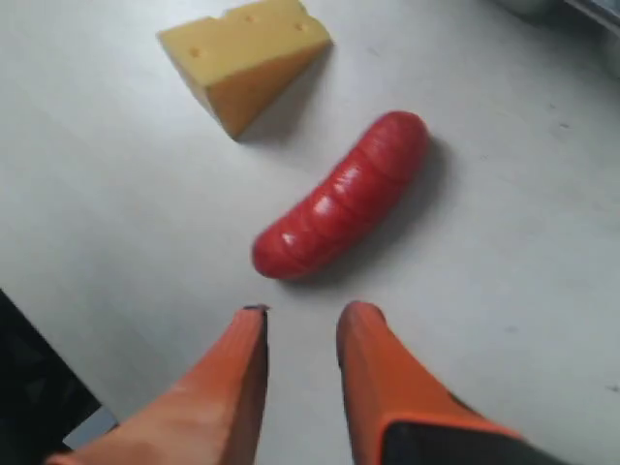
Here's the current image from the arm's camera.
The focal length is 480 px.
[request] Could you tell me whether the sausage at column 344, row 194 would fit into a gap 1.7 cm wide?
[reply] No
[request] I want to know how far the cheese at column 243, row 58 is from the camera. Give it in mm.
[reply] Approximately 199 mm
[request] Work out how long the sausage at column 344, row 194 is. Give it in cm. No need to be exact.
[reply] Approximately 9 cm
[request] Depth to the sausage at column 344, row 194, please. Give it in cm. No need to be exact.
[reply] Approximately 19 cm
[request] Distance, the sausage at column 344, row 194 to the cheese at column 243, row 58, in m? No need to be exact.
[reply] Approximately 0.07 m
